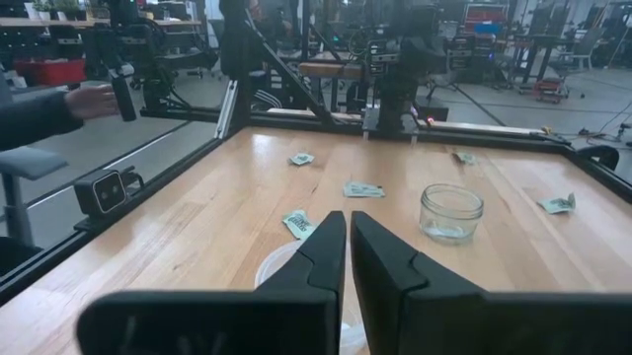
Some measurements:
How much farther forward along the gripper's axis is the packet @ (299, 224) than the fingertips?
26.6 cm

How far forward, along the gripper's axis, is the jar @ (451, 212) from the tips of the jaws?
23.1 cm

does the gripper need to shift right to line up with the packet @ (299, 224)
nope

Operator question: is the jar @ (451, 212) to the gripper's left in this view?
nope

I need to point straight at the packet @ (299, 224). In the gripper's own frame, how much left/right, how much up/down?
3.1 cm to the left; 14.5 cm down

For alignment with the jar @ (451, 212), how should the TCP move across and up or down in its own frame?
14.5 cm to the right; 11.1 cm down

